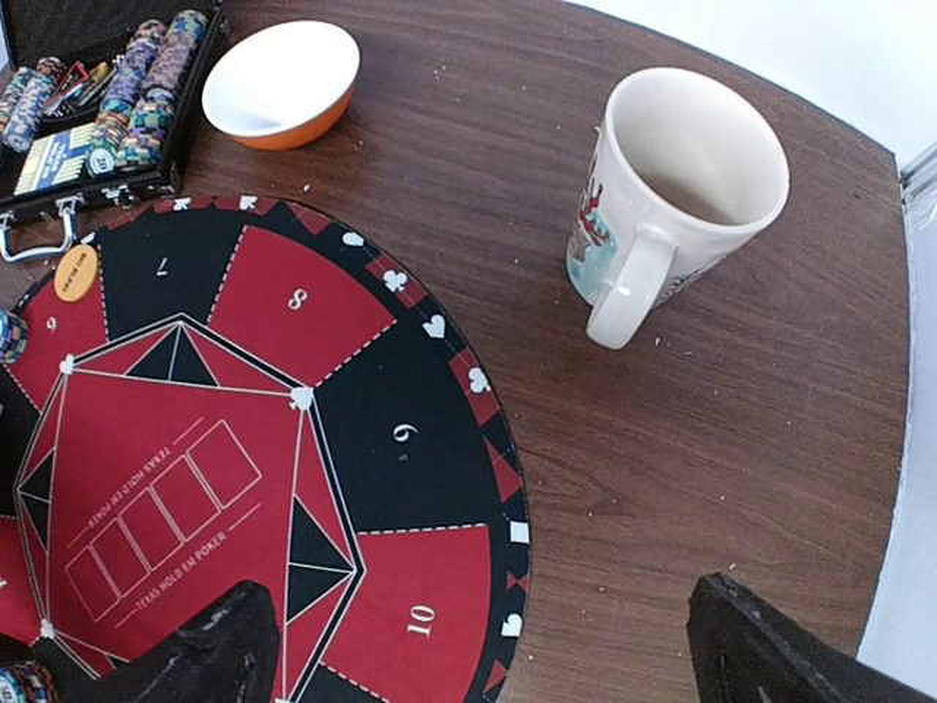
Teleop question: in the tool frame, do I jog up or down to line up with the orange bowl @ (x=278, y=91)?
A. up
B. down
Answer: A
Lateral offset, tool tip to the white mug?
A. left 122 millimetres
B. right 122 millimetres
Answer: B
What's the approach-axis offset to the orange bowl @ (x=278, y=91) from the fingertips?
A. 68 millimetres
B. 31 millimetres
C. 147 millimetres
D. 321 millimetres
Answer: D
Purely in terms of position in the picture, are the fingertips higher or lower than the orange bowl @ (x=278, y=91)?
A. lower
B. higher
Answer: A
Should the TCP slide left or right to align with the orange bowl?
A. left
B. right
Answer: A
